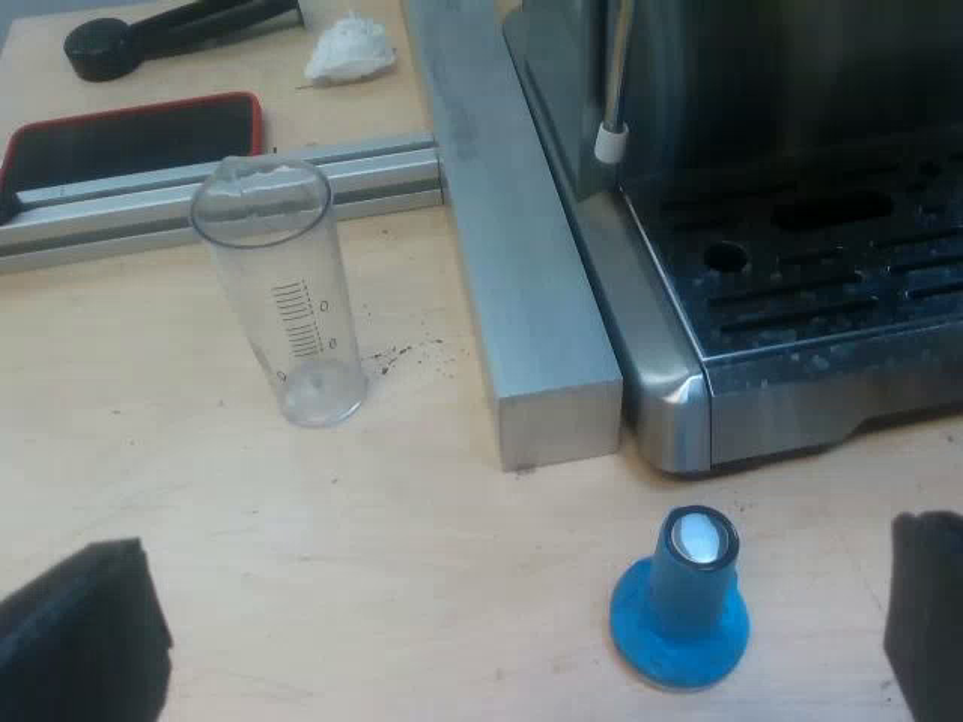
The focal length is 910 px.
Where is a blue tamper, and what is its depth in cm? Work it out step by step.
Position in the image: (679, 603)
Endpoints: (609, 608), (741, 590)
Apparent span = sqrt((741 - 609)**2 + (608 - 590)**2) = 133 px
Real span ~ 4.8 cm
Distance = focal length * real span / apparent span = 910 * 4.8 / 133 = 32.8 cm
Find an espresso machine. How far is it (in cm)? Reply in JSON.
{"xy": [783, 301], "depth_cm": 37.4}
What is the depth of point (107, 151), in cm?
52.6
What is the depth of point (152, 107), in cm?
55.3
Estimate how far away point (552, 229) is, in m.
0.417
